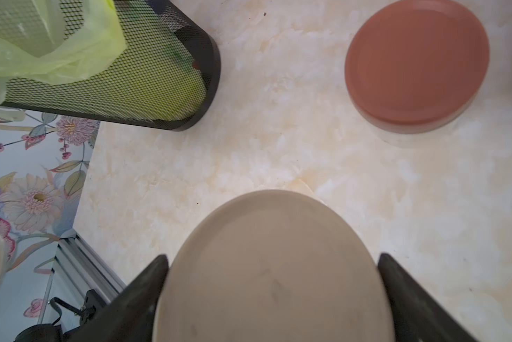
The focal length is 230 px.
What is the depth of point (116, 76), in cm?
27.3
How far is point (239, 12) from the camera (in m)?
0.40
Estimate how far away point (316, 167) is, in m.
0.29
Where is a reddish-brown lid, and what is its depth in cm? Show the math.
Location: (415, 62)
Endpoints: (367, 20), (466, 107)
Apparent size = √((466 - 367)² + (107 - 20)²) = 132 px
True size ≈ 8.1 cm
Depth = focal length × true size / apparent size = 230 × 8.1 / 132 = 14.1 cm
